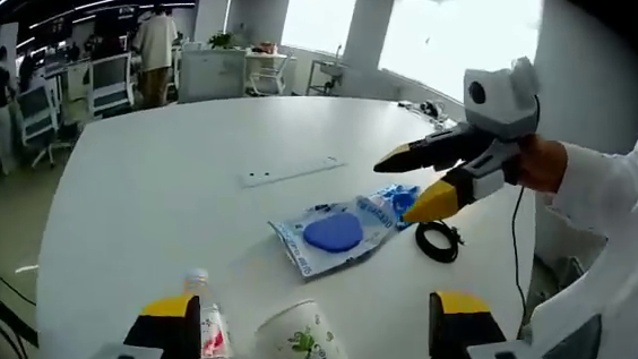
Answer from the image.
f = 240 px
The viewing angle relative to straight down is 58 deg.
